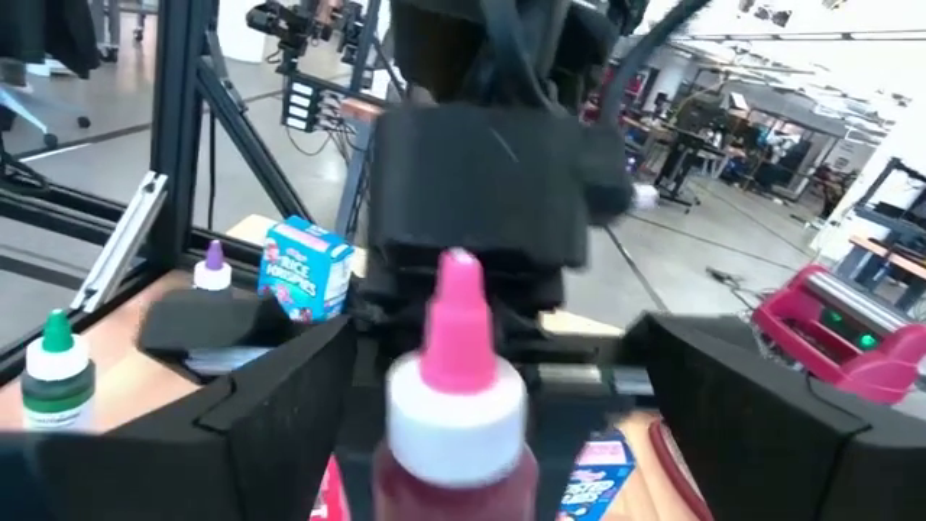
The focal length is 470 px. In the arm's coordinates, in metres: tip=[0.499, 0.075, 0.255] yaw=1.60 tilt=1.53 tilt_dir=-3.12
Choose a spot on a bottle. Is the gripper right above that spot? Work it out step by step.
Bottle: at (456, 413)
Where the gripper would land: (506, 336)
Error right in the image ≈ -0.011 m
Error up in the image ≈ -0.025 m
Image right, in the arm's axes = (cos(yaw), sin(yaw)) = (cos(1.60), sin(1.60)) = (-0.029, 1.000)
Image up, in the arm's axes = (-sin(yaw), cos(yaw)) = (-1.000, -0.029)
Move = error right × image right + error up × image up = -0.011 × (-0.029, 1.000) + (-0.025) × (-1.000, -0.029) = (0.025, -0.010) m
Goal = tip + move = (0.499, 0.075) + (0.025, -0.010) = (0.524, 0.065) m
Distance to move = √(0.025² + (-0.010)²) = 0.027 m
Lined up (within 0.02 m)? 0.027 ≥ 0.02, so no
